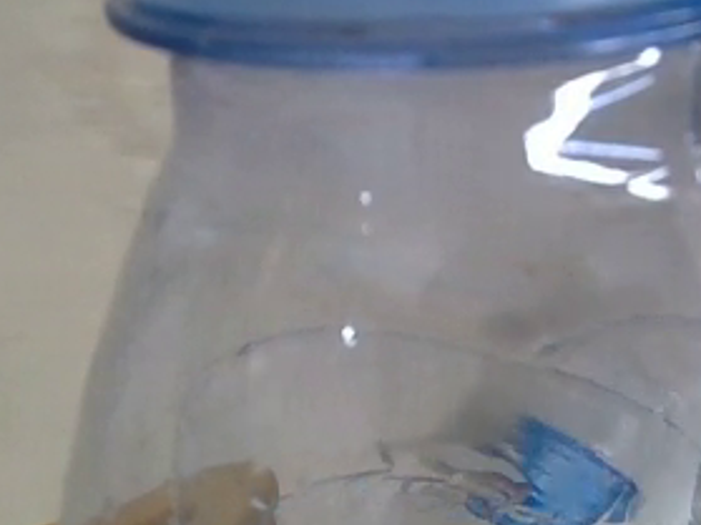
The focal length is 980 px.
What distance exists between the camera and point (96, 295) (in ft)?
1.373

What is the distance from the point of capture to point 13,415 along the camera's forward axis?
40.7 centimetres

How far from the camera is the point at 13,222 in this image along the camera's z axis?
16.54 inches

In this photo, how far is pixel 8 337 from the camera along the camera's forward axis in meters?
0.412

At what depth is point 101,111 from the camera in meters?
0.433

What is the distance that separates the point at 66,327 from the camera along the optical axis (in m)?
0.415

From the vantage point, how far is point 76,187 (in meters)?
0.426

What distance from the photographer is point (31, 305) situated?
0.415 meters

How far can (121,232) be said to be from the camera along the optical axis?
1.394ft
